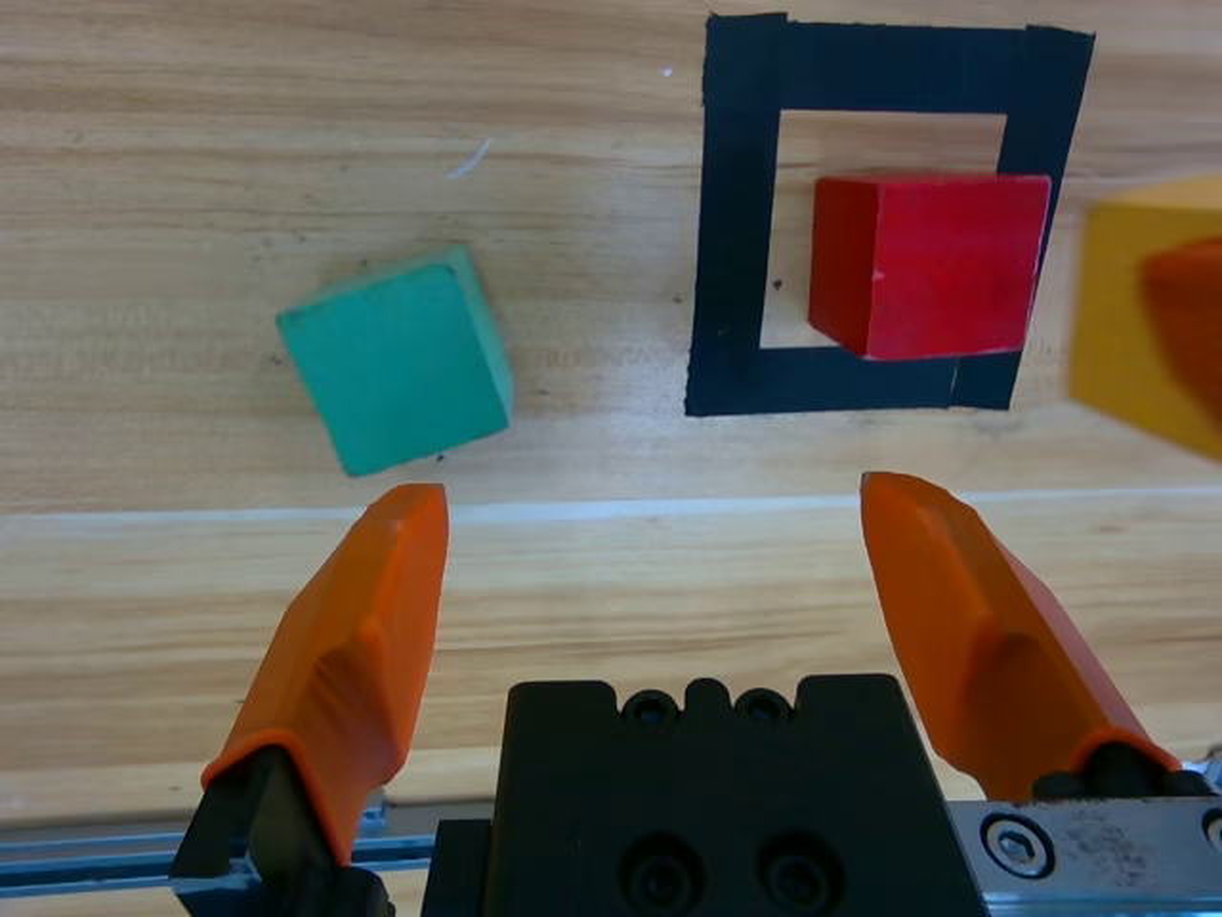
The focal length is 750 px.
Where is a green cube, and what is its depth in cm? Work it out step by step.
Pixel: (396, 363)
Opposite edges: (368, 276), (433, 453)
Size in the image = sqrt((433 - 368)^2 + (453 - 276)^2) = 189 px
Real size: about 4.1 cm
Depth = focal length * real size / size in the image = 750 * 4.1 / 189 = 16.3 cm
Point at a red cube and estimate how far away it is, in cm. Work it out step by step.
Pixel: (927, 262)
Opposite edges: (812, 267), (1035, 267)
Size in the image = 1035 - 812 = 223 px
Real size: about 5.3 cm
Depth = focal length * real size / size in the image = 750 * 5.3 / 223 = 17.8 cm
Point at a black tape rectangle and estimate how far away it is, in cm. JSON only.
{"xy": [736, 287], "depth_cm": 20.8}
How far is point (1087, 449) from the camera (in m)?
0.239
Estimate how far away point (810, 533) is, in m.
0.240
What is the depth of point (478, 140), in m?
0.187
